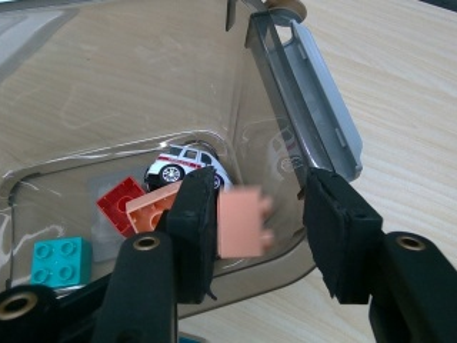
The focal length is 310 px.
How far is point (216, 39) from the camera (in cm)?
19.4
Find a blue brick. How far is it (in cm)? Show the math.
Pixel: (60, 255)
Endpoints: (60, 239), (60, 286)
Size in pixels = 286 - 239 = 47 px
Actual size ≈ 3.1 cm
Depth = focal length * actual size / size in pixels = 310 * 3.1 / 47 = 20.4 cm
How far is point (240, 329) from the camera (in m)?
0.22
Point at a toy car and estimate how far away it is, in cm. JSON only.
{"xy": [184, 159], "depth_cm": 22.2}
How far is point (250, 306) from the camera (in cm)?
22.5
